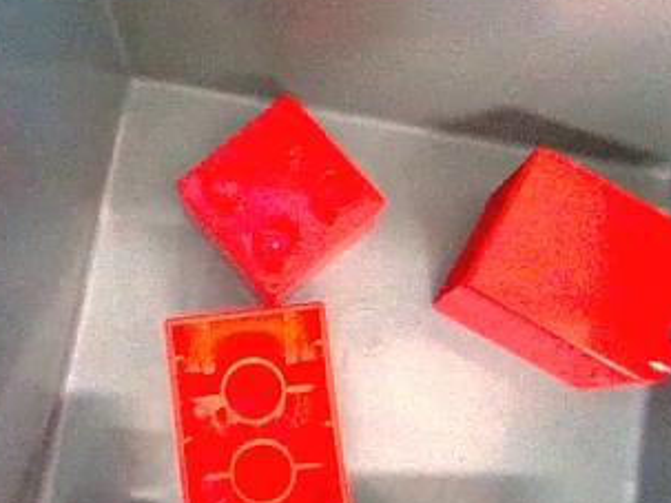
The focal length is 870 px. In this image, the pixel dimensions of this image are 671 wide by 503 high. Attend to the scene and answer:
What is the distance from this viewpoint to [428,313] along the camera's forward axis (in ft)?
0.641

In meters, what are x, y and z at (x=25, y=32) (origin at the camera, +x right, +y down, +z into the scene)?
(-0.047, -0.033, 0.129)

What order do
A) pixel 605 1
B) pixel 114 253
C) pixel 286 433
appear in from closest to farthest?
pixel 605 1
pixel 286 433
pixel 114 253

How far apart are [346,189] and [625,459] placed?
0.086 metres

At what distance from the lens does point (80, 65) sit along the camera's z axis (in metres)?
0.159

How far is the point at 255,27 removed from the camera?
0.171m

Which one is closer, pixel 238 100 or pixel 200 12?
pixel 200 12

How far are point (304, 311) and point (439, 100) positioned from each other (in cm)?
5.5

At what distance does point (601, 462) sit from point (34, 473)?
0.122m

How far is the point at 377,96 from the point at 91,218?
0.222 ft

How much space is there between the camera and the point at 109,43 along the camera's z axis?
0.584 ft

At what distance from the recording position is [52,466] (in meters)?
0.180

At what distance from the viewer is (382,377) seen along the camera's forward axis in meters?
0.192

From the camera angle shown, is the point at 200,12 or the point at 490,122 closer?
the point at 200,12

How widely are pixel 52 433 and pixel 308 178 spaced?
78 millimetres

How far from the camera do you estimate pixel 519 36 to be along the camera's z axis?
0.159 metres

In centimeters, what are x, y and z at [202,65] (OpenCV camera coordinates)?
(-2.9, -4.0, 19.0)

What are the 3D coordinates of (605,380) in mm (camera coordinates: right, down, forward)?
(54, 26, 177)

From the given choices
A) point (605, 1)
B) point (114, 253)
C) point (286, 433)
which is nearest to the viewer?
point (605, 1)

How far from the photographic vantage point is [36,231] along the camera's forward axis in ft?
0.489

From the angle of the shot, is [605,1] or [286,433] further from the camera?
[286,433]

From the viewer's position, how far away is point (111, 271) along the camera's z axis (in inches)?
7.52
